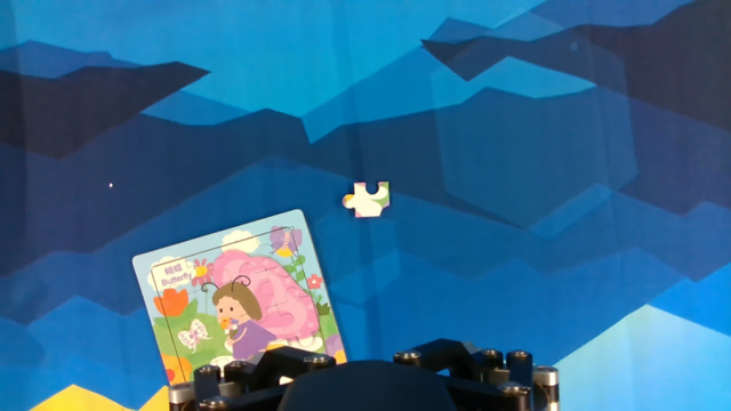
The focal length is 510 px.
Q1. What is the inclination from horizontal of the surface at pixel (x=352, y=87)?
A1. 0°

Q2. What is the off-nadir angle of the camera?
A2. 1°

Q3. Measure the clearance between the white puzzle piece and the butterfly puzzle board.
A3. 3.5 cm

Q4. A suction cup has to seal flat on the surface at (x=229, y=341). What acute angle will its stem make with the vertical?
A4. 1°

